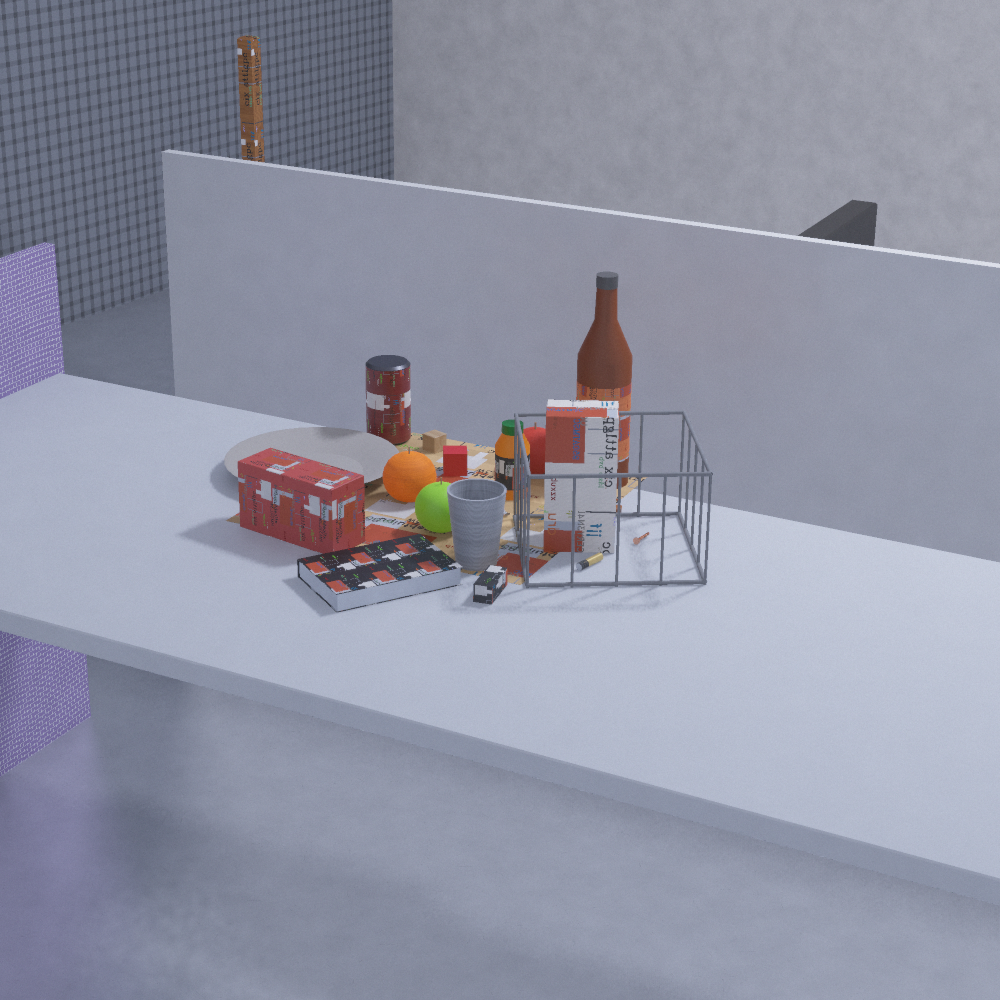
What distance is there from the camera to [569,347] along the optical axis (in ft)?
10.442

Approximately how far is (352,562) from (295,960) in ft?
2.208

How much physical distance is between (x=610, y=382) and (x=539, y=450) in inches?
5.95

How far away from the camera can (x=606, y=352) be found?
2751 mm

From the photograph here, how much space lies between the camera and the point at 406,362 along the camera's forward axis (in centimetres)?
294.9

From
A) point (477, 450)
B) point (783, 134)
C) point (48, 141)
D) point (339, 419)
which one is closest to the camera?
point (477, 450)

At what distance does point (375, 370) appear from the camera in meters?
2.930

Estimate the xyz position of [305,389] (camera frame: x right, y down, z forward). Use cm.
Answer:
(-33.2, -18.9, 345.6)

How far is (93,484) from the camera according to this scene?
282.7 cm

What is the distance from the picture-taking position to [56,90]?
5367 millimetres

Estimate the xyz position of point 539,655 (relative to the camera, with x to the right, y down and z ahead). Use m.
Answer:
(0.046, 0.181, 2.353)

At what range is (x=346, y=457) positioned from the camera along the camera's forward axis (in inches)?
114.95

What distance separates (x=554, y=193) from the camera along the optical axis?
640.2 centimetres

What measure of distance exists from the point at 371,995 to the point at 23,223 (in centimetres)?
314.0

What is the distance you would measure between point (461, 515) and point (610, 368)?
35.6 centimetres

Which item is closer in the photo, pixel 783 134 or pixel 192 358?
pixel 192 358

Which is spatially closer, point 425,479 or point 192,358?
point 425,479
